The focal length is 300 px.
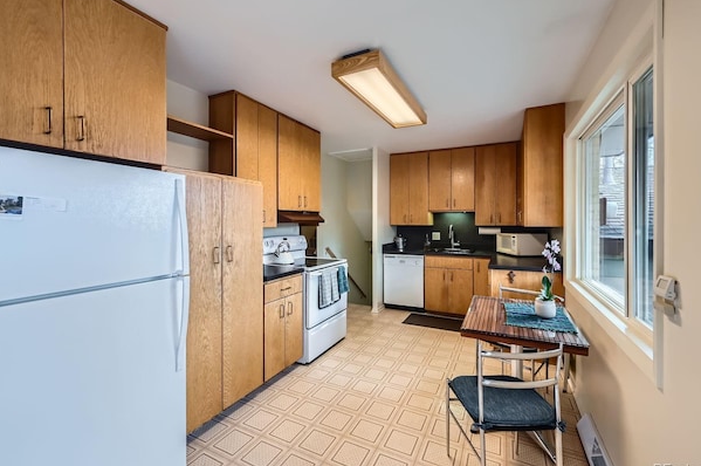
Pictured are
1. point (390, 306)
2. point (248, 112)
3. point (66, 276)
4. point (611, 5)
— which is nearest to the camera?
point (66, 276)

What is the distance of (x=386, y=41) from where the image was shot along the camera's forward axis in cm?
173

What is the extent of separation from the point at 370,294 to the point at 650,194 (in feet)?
15.2

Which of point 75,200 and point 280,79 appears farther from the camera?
point 280,79

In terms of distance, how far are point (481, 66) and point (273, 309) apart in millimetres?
2398

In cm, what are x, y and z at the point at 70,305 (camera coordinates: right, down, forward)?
(-102, 26, 111)

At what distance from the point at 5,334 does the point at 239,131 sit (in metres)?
1.95

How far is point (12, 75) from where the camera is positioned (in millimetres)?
1145

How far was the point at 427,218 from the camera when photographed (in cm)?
463

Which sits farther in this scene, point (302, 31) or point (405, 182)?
point (405, 182)

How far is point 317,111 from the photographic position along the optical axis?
2904 millimetres

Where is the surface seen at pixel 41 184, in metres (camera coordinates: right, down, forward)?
(-1.07, -0.17, 1.05)

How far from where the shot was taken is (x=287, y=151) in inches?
121

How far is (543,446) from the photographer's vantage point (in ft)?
5.65

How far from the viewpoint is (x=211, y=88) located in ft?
7.90

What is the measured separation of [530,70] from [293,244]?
273 cm

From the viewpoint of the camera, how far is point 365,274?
220 inches

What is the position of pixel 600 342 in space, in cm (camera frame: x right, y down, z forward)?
(140, 61, 166)

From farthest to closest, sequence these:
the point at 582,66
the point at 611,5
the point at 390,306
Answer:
the point at 390,306
the point at 582,66
the point at 611,5

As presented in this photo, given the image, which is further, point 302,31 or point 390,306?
point 390,306

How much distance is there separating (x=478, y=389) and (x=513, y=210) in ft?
10.4

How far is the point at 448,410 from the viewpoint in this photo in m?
1.74

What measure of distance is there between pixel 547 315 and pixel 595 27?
1642 millimetres
